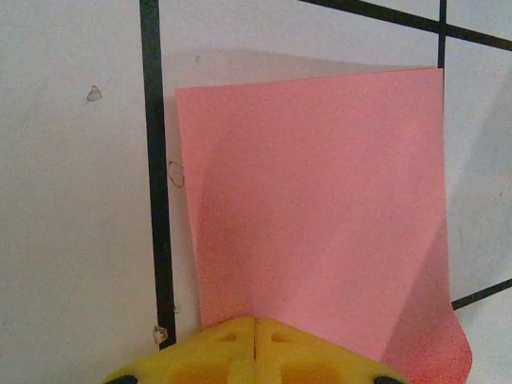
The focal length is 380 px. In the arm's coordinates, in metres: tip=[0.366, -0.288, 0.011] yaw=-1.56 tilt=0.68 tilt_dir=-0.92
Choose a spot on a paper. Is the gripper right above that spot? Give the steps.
Paper: pixel (315, 207)
Spot straight below the gripper: (249, 334)
Gap right in the image ≈ 0.020 m
Gap up in the image ≈ 0.031 m
Image right, in the arm's axes = (cos(yaw), sin(yaw)) = (cos(-1.56), sin(-1.56)) = (0.011, -1.000)
Image up, in the arm's axes = (-sin(yaw), cos(yaw)) = (1.000, 0.011)
Move = gap right · image right + gap up · image up = 0.020 · (0.011, -1.000) + 0.031 · (1.000, 0.011) = (0.031, -0.020) m
Target = tip + move = (0.366, -0.288) + (0.031, -0.020) = (0.397, -0.308) m
Length of the move = √(0.031² + (-0.020)²) = 0.037 m
Lined up (within 0.02 m)? 0.037 ≥ 0.02, so no
